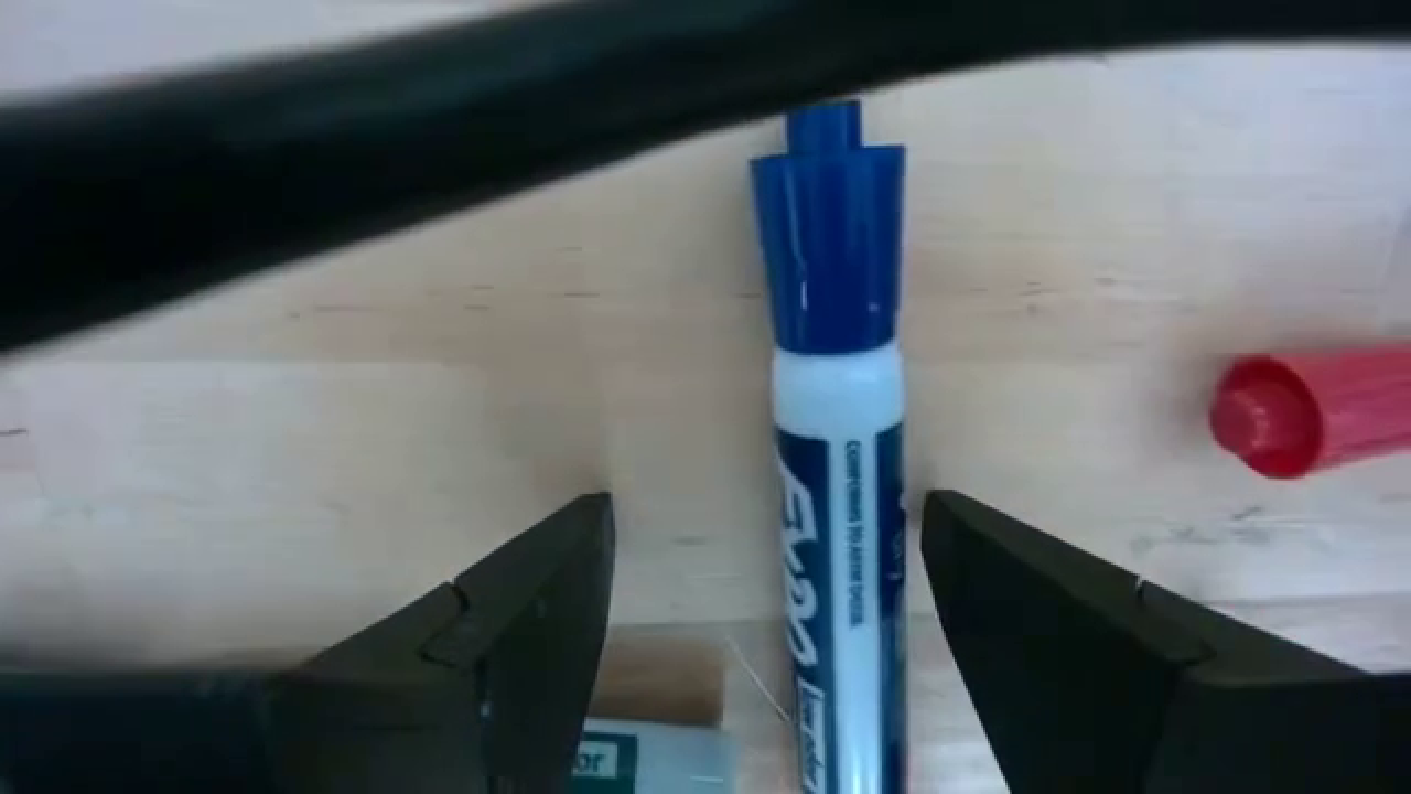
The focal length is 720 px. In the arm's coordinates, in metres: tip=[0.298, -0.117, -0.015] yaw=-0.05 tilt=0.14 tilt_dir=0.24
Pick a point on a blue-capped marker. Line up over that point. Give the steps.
Blue-capped marker: pixel (834, 486)
Where the gripper would land: (776, 528)
Error right in the image ≈ 0.004 m
Error up in the image ≈ 0.013 m
Image right, in the arm's axes = (cos(yaw), sin(yaw)) = (cos(-0.05), sin(-0.05)) = (0.999, -0.050)
Image up, in the arm's axes = (-sin(yaw), cos(yaw)) = (0.050, 0.999)
Move = error right × image right + error up × image up = 0.004 × (0.999, -0.050) + 0.013 × (0.050, 0.999) = (0.005, 0.013) m
Target = tip + move = (0.298, -0.117) + (0.005, 0.013) = (0.303, -0.104) m
Length of the move = √(0.005² + 0.013²) = 0.014 m
Lined up already (within 0.02 m)? 0.014 < 0.02, so yes
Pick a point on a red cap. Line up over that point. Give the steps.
Red cap: pixel (1306, 413)
Where the gripper would land: (776, 528)
Error right in the image ≈ 0.069 m
Error up in the image ≈ 0.020 m
Image right, in the arm's axes = (cos(yaw), sin(yaw)) = (cos(-0.05), sin(-0.05)) = (0.999, -0.050)
Image up, in the arm's axes = (-sin(yaw), cos(yaw)) = (0.050, 0.999)
Move = error right × image right + error up × image up = 0.069 × (0.999, -0.050) + 0.020 × (0.050, 0.999) = (0.070, 0.017) m
Target = tip + move = (0.298, -0.117) + (0.070, 0.017) = (0.368, -0.100) m
Length of the move = √(0.070² + 0.017²) = 0.072 m
Lined up already (within 0.02 m)? 0.072 ≥ 0.02, so no
